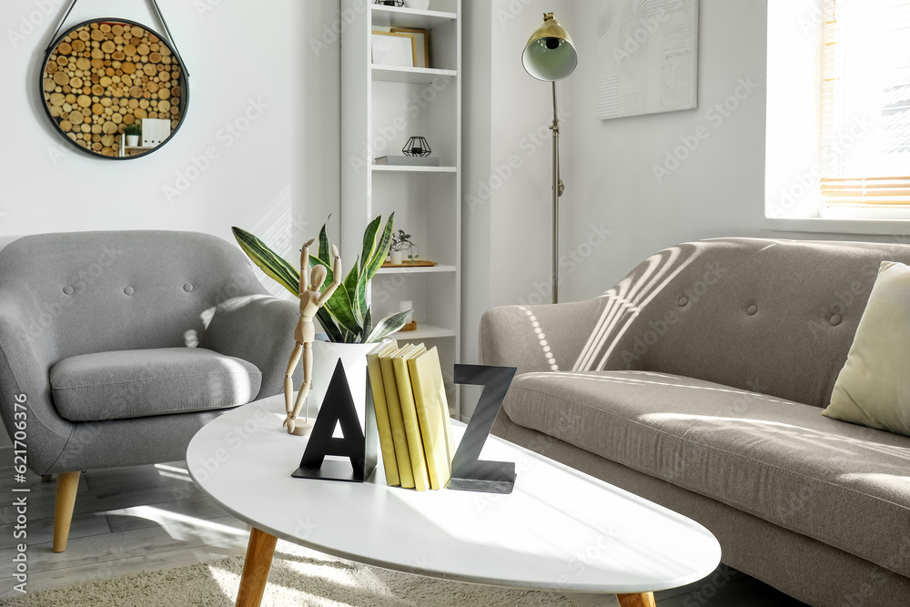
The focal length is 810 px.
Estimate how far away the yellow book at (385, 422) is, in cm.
143.0
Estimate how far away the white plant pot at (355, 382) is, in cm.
176.2
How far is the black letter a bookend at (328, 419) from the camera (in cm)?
149.0
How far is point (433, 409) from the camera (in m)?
1.42
